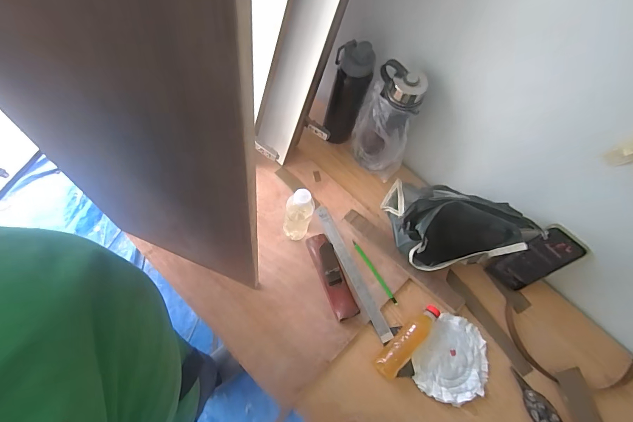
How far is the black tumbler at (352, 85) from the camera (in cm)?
77.0
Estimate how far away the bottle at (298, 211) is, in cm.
71.0
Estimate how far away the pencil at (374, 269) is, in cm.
77.5
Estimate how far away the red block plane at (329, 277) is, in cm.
74.3
